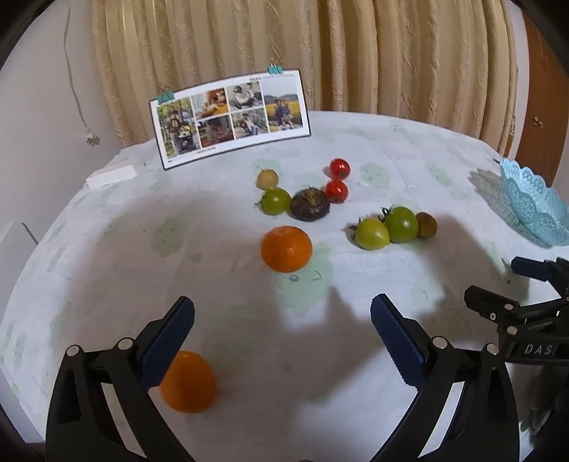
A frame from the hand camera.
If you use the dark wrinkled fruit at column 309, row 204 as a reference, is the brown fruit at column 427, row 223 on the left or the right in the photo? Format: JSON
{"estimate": "right"}
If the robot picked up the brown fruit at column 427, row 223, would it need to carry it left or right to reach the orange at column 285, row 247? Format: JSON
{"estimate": "left"}
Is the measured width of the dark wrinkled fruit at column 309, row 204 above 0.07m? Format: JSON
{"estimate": false}
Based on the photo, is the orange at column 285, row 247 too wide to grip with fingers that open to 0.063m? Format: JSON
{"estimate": false}
